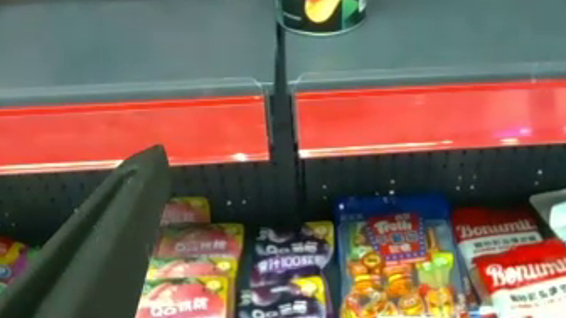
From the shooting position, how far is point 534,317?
0.624 m

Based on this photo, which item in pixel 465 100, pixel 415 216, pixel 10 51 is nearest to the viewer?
pixel 465 100

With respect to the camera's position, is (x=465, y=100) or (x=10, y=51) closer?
(x=465, y=100)

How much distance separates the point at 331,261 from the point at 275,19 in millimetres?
400

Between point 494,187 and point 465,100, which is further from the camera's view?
point 494,187

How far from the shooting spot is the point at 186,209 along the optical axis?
79.8 centimetres

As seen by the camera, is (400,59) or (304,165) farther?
(304,165)

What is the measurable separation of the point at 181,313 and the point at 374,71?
435mm

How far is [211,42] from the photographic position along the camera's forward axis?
0.392 metres

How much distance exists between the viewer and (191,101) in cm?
33.9

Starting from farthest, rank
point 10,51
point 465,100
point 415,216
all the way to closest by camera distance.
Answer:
point 415,216
point 10,51
point 465,100

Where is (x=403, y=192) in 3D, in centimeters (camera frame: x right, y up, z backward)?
(17.9, -5.0, -79.6)

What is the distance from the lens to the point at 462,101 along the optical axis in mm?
328

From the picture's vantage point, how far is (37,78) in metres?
0.364

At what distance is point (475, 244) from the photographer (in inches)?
28.24

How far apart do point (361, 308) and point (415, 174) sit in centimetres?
23.0

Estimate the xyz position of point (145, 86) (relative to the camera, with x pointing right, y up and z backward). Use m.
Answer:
(-0.081, 0.043, -0.345)

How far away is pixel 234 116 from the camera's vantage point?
0.339m

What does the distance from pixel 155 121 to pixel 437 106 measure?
0.170m

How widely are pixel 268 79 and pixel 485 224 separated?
523 mm

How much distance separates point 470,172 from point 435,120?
488 mm

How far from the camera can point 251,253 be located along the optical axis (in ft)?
2.478

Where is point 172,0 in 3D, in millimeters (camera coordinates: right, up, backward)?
(-86, 126, -460)
